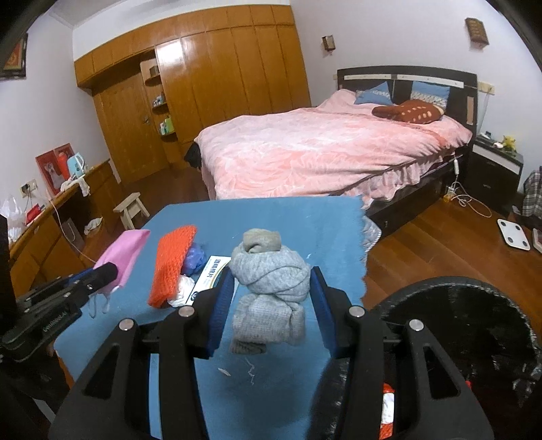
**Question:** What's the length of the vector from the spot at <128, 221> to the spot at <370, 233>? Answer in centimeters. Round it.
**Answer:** 190

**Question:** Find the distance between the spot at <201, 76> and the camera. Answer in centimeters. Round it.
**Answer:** 232

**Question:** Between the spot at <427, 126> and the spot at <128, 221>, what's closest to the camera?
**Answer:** spot at <427, 126>

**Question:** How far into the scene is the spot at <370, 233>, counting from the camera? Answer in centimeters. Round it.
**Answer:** 50

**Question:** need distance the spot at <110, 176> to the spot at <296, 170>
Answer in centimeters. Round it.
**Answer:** 217

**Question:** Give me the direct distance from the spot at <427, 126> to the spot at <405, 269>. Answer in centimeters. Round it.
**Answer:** 96

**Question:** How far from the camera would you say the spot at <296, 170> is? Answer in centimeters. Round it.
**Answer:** 69

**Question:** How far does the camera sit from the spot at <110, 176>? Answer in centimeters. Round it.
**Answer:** 174

